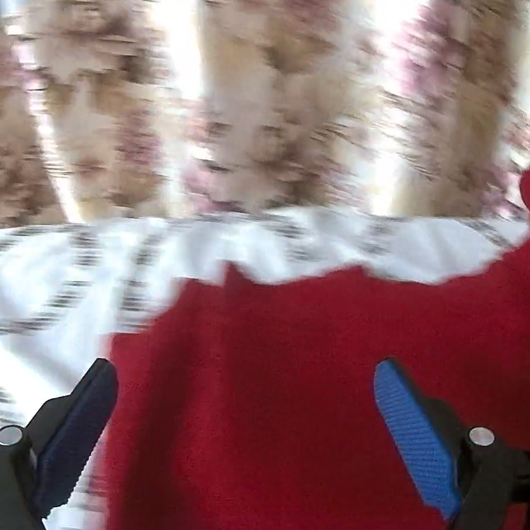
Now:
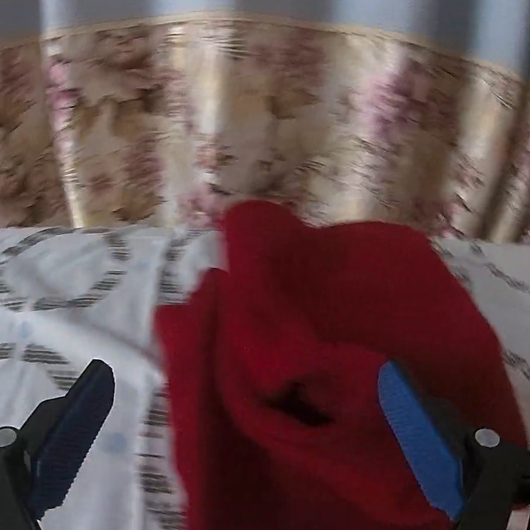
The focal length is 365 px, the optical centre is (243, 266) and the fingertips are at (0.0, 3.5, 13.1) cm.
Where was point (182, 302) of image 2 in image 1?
[144, 322]
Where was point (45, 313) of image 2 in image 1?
out of view
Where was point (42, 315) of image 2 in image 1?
out of view
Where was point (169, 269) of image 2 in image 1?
[138, 277]
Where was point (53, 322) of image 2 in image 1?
[0, 351]
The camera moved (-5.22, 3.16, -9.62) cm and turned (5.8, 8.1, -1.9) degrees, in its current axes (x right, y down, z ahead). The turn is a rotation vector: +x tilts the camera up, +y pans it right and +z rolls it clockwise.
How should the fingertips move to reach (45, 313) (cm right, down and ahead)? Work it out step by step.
Match in image 1: out of view, so can't triangulate
Estimated depth ≈ 29.6 cm
Right of the camera ≈ -18.1 cm
Down from the camera ≈ 4.3 cm
From the fingertips = (right, down, depth) - fingertips = (-18.1, 4.3, 29.6) - (0.0, 3.5, 13.1) = (-18.1, 0.8, 16.5) cm
Would closing now pinch that exact spot? no
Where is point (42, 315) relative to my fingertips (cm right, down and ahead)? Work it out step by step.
Match in image 1: out of view, so can't triangulate
Estimated depth ≈ 29.5 cm
Right of the camera ≈ -18.4 cm
Down from the camera ≈ 4.5 cm
From the fingertips = (right, down, depth) - fingertips = (-18.4, 4.5, 29.5) - (0.0, 3.5, 13.1) = (-18.4, 1.0, 16.4) cm
Would closing now pinch that exact spot? no
